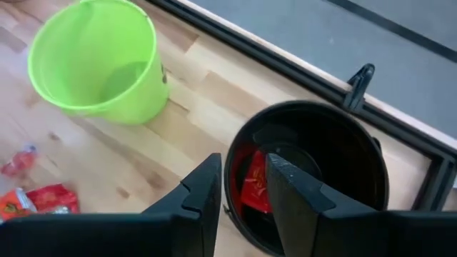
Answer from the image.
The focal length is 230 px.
Would the left arm have the shorter reach to the green cup, if arms stood at the photo's left and right edges?
=> yes
To centre the green cup in view, should the wrist camera pan right or left?
=> left
If the gripper swept sideways toward the red packet at (53, 196), which of its sides, left or right, would the gripper reach last, as seen from the camera?
=> left
Suppose the picture is drawn on a screen starting at its top row. Which shows up first, the red packet at (53, 196) or the green cup?
=> the green cup
Which side of the frame, right or left, is free of the red packet at (53, 196)?
=> right
